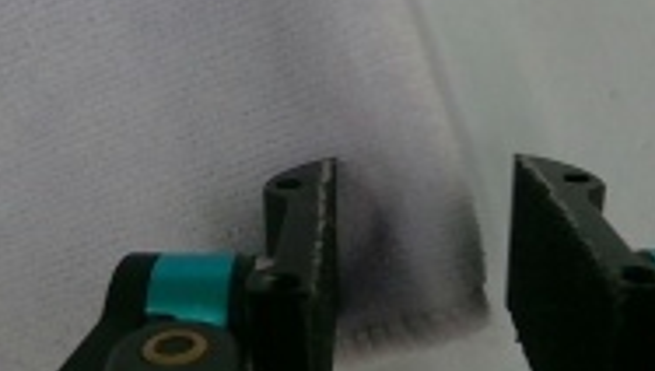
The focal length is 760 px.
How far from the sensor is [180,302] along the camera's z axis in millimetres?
78

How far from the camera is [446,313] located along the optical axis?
0.400 ft

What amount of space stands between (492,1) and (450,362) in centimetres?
5.8

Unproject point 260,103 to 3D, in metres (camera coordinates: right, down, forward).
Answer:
(-0.010, -0.012, 0.115)

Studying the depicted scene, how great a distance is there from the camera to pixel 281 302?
0.07 metres

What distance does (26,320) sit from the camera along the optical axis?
0.11m

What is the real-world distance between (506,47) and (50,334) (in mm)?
80

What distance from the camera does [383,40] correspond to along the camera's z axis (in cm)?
11.7

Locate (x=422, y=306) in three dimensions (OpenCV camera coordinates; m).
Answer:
(0.014, 0.018, 0.116)

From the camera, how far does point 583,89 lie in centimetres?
12.1

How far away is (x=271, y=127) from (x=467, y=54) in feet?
0.11

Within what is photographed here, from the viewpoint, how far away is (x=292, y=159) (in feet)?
0.34

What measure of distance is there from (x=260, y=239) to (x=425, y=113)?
3.1 cm

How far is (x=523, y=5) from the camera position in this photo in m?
0.12

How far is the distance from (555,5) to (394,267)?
0.165 ft

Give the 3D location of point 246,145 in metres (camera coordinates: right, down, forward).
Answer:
(-0.011, -0.006, 0.109)

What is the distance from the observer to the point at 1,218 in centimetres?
11.6
